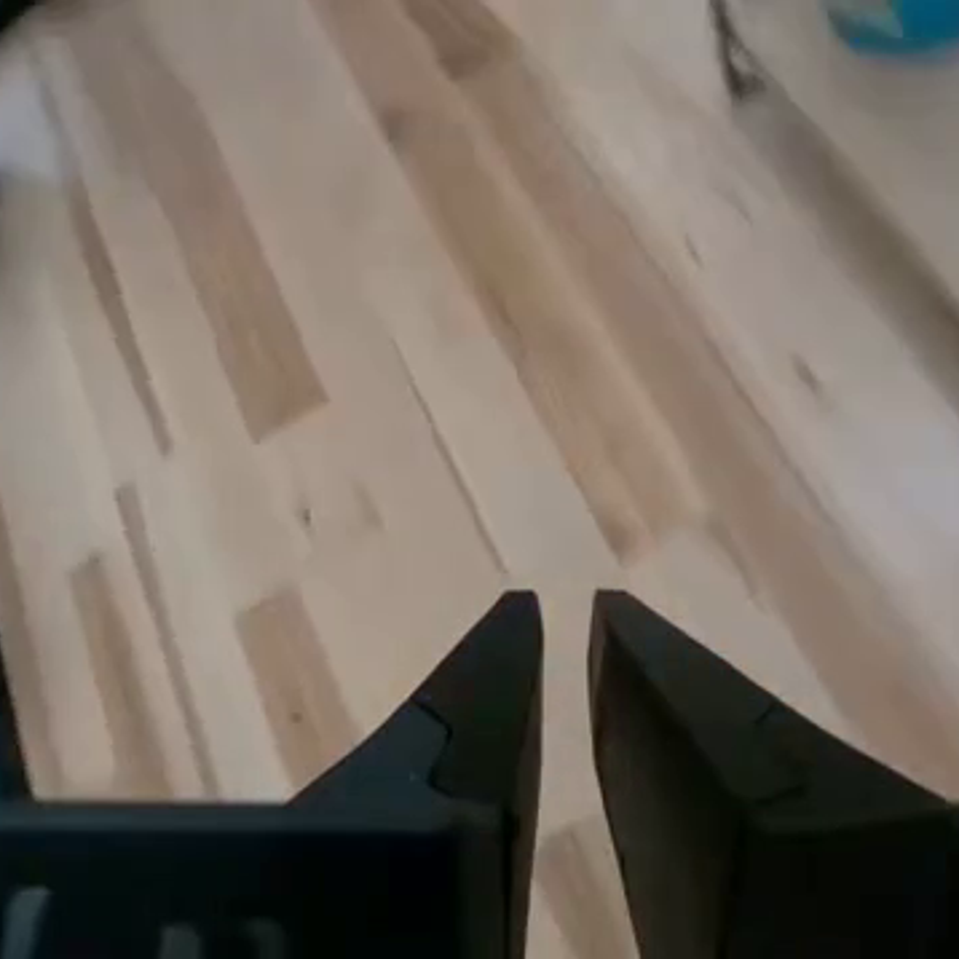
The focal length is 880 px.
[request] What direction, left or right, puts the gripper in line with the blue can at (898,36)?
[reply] right
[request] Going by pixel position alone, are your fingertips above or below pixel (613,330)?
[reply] below
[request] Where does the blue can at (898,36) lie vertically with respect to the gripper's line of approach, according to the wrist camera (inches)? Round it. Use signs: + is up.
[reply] 4
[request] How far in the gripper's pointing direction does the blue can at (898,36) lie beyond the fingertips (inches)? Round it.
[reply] 10
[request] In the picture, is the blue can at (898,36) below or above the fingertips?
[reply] above
